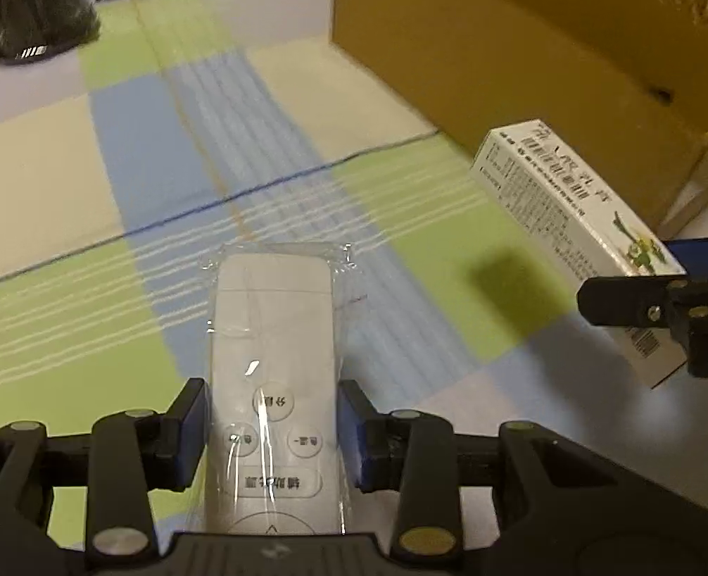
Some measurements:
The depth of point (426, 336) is 285 mm.
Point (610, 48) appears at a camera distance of 426 mm.
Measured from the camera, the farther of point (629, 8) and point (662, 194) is point (629, 8).
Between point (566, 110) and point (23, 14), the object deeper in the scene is point (23, 14).
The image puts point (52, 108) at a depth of 364 mm.
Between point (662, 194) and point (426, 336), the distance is 156 mm.
